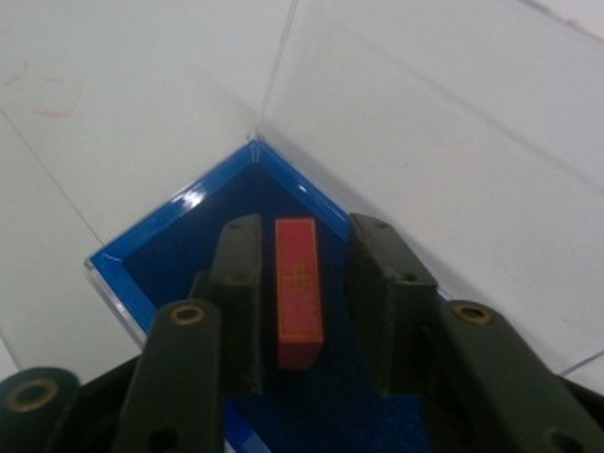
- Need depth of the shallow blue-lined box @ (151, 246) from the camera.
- roughly 14.7 cm
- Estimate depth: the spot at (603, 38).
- roughly 23.5 cm
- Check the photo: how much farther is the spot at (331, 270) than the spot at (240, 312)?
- roughly 7.4 cm
